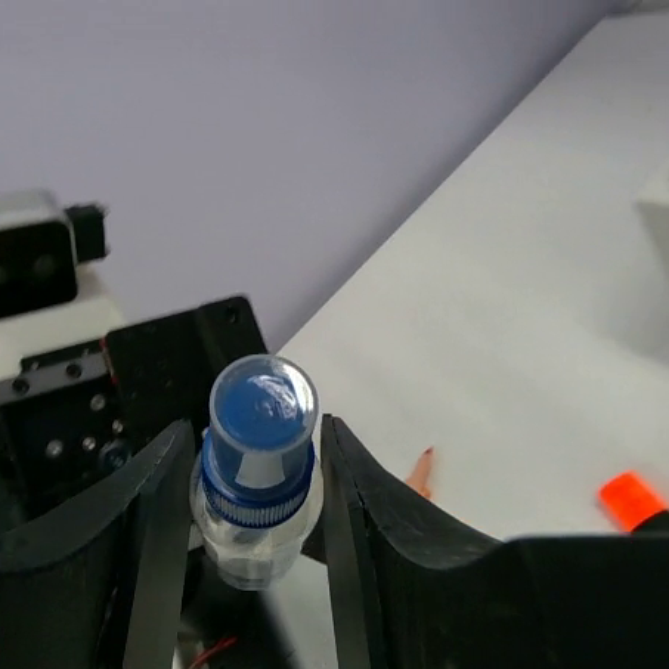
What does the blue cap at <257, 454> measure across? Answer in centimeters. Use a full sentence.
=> To fit around the blue cap at <257, 454>, the fingers should spread 2.2 centimetres.
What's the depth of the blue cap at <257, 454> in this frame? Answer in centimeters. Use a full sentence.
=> From the viewpoint of this photo, the blue cap at <257, 454> is 11.4 centimetres away.
